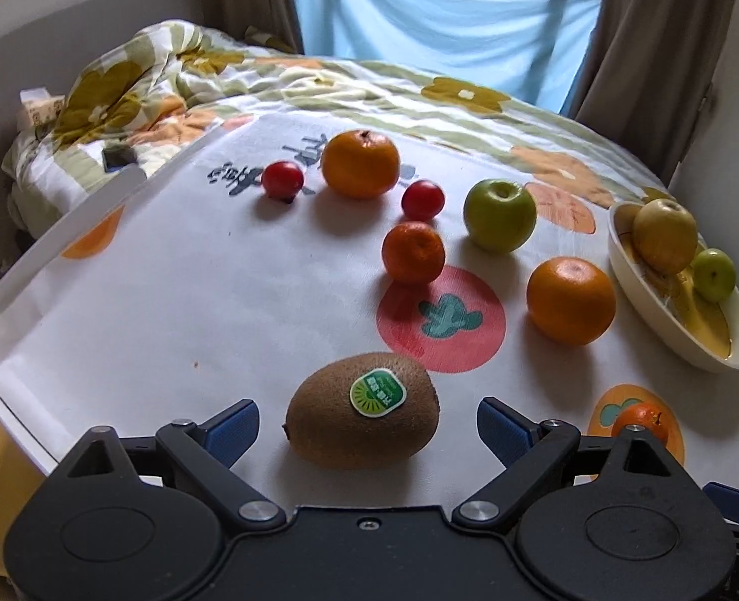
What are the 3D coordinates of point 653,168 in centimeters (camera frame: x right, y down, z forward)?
(116.9, -56.3, 113.6)

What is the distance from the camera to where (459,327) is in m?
0.215

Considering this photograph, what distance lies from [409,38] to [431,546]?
5.614 feet

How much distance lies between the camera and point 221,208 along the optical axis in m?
0.264

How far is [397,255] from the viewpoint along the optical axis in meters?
0.216

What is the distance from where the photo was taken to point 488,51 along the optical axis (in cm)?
124.9

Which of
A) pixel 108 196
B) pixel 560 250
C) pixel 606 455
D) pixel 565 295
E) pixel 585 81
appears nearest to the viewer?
pixel 606 455

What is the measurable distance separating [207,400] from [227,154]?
0.815 feet

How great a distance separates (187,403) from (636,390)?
271 millimetres

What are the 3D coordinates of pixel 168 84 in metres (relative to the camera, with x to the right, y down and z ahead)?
(-0.548, -0.602, 0.792)

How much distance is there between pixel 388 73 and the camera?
109.6 cm

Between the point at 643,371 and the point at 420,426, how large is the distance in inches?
7.56

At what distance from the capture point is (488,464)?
161 millimetres

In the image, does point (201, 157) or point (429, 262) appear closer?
point (429, 262)

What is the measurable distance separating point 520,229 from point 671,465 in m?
0.196

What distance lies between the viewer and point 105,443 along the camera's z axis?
75 mm

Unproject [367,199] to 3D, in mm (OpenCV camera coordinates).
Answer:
(-2, -77, 278)

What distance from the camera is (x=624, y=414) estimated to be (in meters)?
0.166

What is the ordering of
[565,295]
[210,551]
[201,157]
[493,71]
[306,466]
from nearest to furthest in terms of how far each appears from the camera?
1. [210,551]
2. [306,466]
3. [565,295]
4. [201,157]
5. [493,71]

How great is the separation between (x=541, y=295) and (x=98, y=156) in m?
0.907

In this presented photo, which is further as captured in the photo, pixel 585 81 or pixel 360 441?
pixel 585 81

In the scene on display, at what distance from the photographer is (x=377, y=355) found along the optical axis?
5.71 inches

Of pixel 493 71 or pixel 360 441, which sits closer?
pixel 360 441
